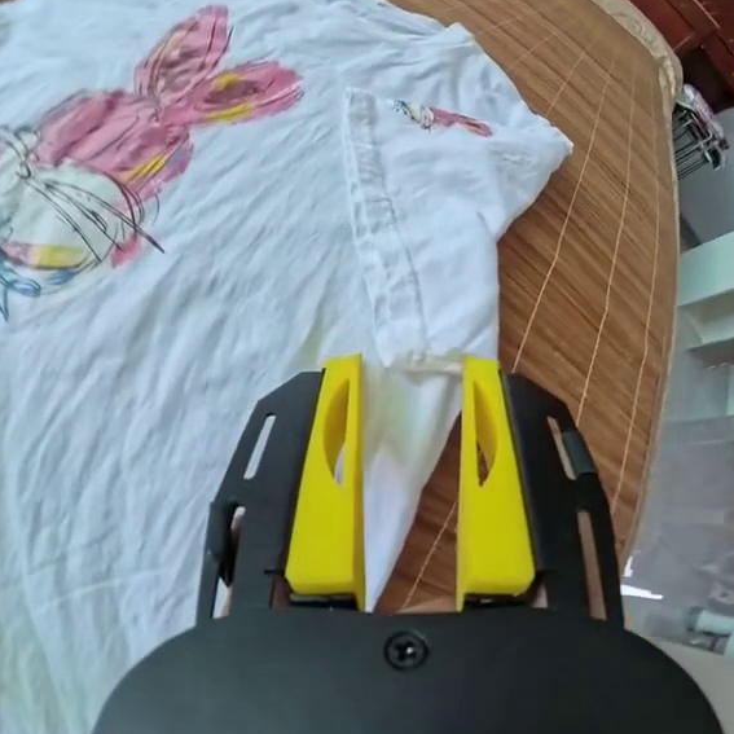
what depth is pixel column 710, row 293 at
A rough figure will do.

It's 104 cm away.

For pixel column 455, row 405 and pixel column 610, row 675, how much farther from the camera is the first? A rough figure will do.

Close to 15 cm.

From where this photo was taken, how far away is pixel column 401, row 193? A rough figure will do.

Depth: 22 cm.

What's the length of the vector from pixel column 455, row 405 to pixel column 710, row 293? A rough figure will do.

About 164 cm, straight-line.

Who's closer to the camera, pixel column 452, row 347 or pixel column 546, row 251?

Pretty sure it's pixel column 452, row 347.

